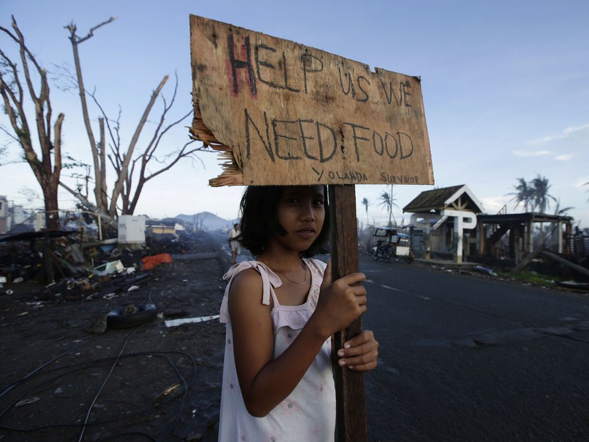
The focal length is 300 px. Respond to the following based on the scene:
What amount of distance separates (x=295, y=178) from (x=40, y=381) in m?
3.77

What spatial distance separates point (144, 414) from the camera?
248cm

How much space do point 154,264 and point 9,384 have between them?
888cm

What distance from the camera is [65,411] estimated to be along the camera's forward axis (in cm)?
259

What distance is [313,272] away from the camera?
1.35 metres

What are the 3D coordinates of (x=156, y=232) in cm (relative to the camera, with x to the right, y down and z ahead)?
(-1896, 164, 4229)

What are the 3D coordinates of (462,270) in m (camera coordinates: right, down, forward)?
(7.68, 2.27, 13.23)

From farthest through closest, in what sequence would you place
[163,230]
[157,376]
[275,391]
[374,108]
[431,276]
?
[163,230] → [431,276] → [157,376] → [374,108] → [275,391]

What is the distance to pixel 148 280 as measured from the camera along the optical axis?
8.94m

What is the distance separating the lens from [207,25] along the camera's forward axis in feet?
3.12

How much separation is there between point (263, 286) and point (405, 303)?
598 centimetres

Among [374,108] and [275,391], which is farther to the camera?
[374,108]

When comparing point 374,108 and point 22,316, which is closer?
point 374,108

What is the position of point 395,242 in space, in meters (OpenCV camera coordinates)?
(6.07, 1.31, 17.56)

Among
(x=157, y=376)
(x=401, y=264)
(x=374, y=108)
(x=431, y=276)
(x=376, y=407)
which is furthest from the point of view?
(x=401, y=264)

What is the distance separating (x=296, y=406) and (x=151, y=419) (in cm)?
198

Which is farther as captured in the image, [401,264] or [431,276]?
[401,264]

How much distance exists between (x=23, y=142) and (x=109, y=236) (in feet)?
19.4

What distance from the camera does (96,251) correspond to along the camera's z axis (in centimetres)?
1361

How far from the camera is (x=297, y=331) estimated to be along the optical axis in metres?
1.06

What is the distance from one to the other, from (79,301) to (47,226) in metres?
8.54

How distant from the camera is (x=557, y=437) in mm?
2141

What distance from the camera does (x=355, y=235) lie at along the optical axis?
1027 mm
